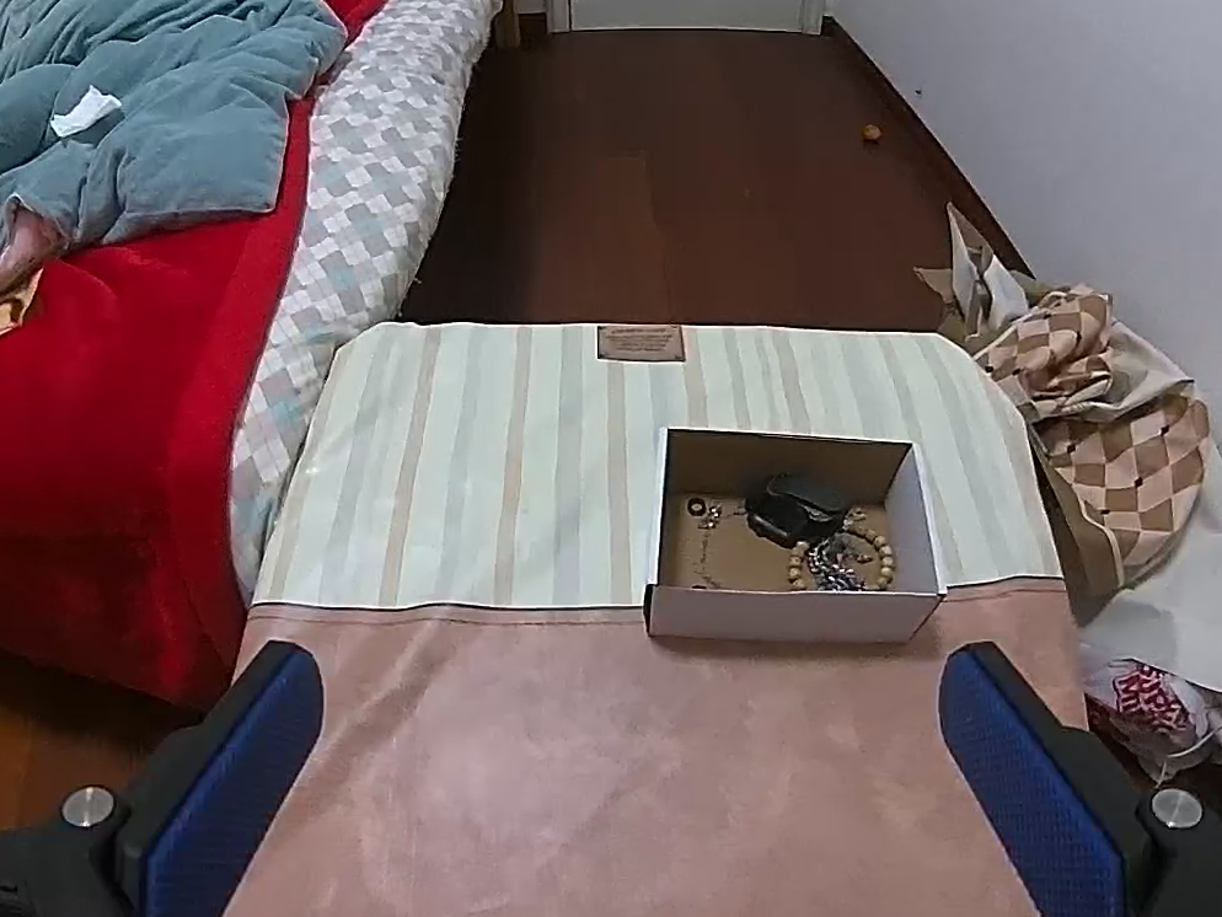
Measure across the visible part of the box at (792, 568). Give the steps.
Actual size ≈ 14.1 cm
Opposite edges: (789, 643), (800, 435)
Apparent size = sqrt((800 - 789)^2 + (643 - 435)^2) = 208 px
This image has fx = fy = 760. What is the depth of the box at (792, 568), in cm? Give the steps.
Depth = focal length * actual size / apparent size = 760 * 14.1 / 208 = 51.5 cm
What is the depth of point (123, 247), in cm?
68.6
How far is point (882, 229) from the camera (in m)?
1.565
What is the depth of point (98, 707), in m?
0.837
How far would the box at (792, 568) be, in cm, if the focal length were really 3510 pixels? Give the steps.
Depth = focal length * actual size / apparent size = 3510 * 14.1 / 208 = 237.9 cm
